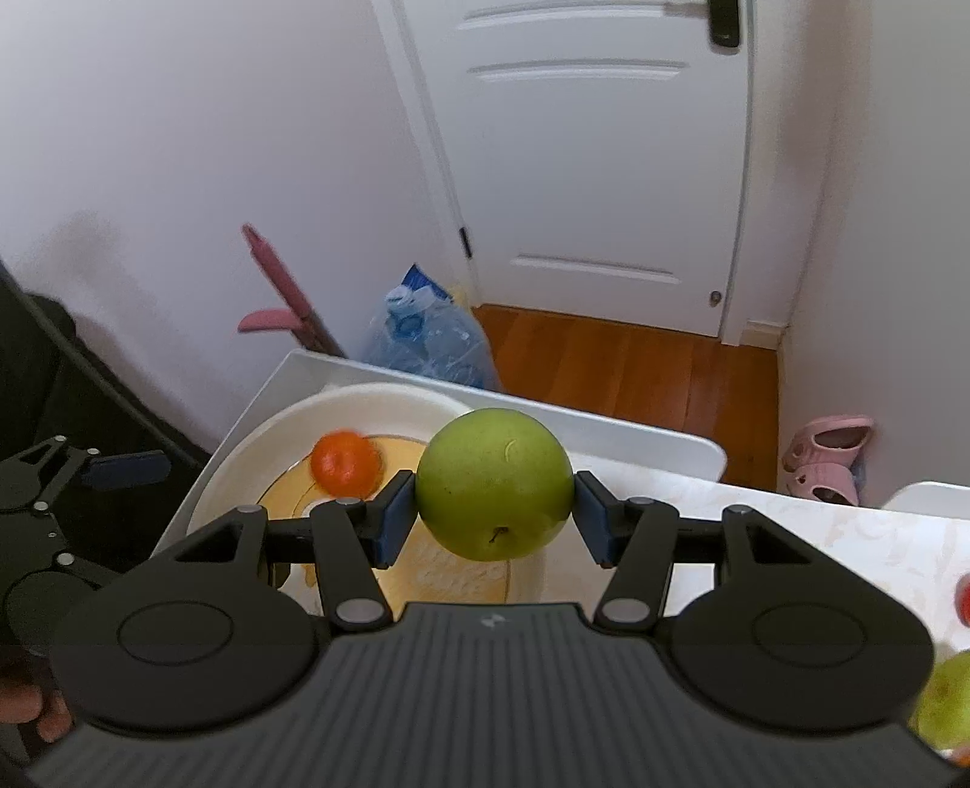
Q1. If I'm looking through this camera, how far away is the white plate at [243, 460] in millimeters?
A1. 239

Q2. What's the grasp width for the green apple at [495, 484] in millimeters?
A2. 45

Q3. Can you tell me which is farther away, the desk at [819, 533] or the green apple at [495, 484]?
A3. desk

